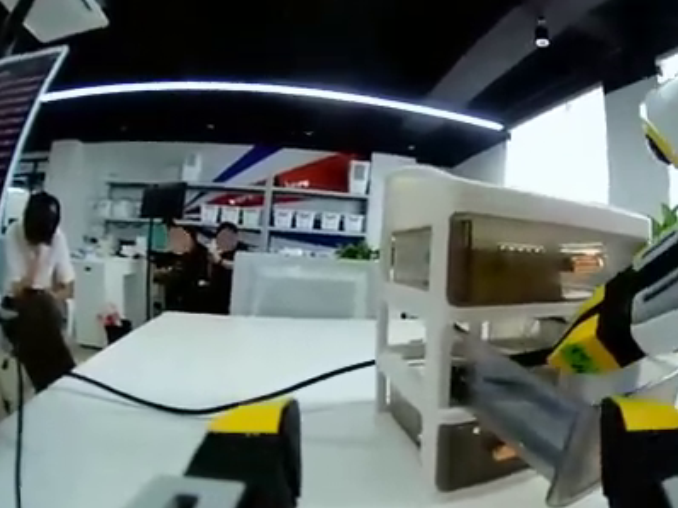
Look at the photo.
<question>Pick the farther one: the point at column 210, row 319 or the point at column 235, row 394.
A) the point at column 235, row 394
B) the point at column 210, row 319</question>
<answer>B</answer>
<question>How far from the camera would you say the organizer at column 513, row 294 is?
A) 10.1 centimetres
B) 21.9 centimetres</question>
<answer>B</answer>
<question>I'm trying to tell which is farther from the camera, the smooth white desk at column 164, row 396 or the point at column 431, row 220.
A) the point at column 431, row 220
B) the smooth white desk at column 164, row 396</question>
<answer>B</answer>
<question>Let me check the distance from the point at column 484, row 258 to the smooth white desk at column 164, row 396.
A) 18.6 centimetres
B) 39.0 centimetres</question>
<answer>B</answer>
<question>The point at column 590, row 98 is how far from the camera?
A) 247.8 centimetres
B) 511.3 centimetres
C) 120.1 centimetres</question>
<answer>A</answer>
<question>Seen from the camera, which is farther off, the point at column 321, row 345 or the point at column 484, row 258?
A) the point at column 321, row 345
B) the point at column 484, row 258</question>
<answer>A</answer>
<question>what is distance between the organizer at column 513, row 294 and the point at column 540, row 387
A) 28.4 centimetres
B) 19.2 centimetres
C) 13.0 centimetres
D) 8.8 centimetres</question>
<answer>D</answer>
